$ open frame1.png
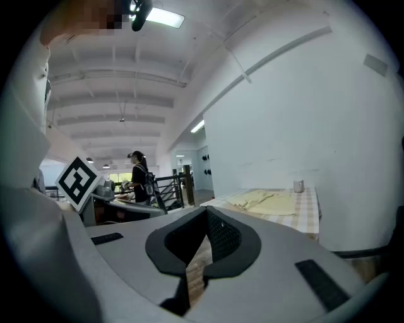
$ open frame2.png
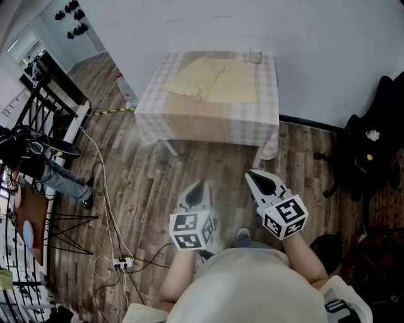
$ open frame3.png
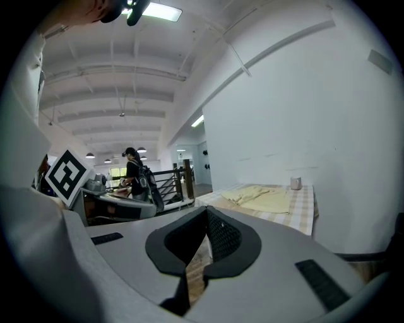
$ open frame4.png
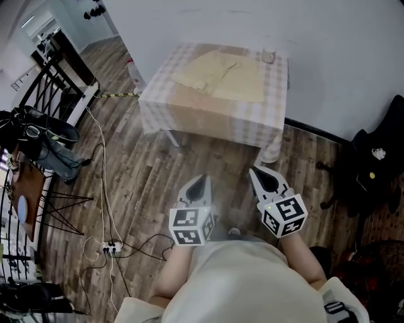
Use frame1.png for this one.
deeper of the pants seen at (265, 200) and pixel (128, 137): Pixel (128, 137)
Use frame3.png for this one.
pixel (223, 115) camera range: 1.24 m
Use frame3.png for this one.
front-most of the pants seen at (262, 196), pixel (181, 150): The pants seen at (262, 196)
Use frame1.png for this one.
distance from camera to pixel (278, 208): 0.43 m
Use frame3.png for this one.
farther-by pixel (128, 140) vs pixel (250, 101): 3.67 m
